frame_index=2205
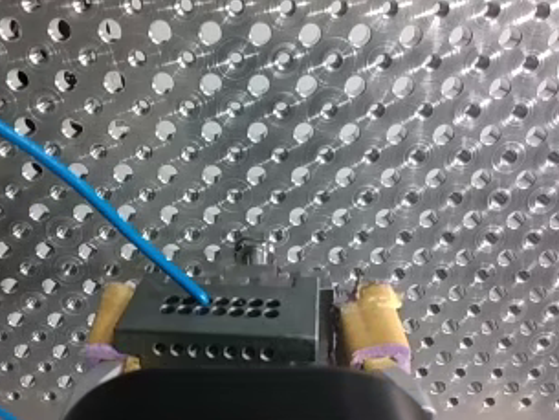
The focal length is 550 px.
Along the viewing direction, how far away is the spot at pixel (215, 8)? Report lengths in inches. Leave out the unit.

8.6

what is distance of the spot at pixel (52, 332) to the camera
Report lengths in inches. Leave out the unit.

10.8

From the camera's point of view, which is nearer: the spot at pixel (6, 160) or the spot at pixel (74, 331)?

spot at pixel (6, 160)

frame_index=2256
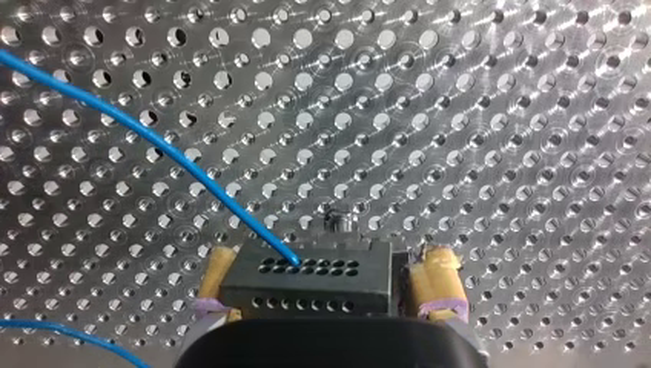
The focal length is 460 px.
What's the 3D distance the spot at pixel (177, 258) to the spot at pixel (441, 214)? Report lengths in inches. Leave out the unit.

6.2

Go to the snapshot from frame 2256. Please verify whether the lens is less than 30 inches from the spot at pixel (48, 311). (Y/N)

Y.

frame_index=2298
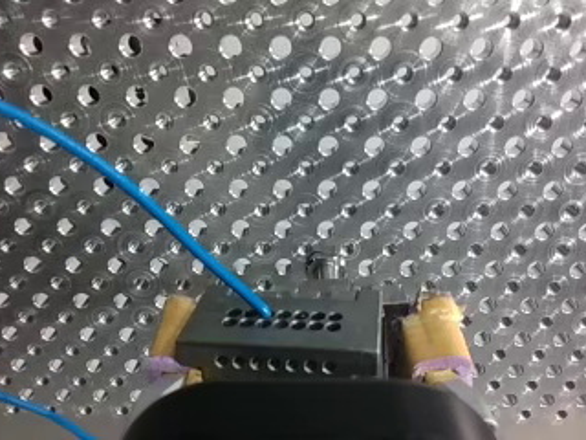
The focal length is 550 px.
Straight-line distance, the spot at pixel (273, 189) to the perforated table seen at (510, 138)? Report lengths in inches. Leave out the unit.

4.1

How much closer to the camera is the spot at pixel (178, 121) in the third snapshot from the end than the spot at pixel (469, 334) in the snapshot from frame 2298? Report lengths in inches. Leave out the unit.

1.7

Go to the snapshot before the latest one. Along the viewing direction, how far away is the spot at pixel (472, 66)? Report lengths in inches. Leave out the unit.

8.9

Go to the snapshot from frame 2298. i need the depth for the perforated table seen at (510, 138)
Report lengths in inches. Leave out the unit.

9.3

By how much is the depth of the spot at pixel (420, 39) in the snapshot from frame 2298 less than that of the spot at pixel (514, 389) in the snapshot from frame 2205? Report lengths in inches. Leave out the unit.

3.4

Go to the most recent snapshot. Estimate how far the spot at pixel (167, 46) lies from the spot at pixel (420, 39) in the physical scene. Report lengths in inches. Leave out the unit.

4.0

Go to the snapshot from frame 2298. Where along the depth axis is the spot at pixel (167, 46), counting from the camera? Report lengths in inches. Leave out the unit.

8.8

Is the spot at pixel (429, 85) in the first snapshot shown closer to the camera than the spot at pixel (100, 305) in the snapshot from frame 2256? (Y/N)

Y.

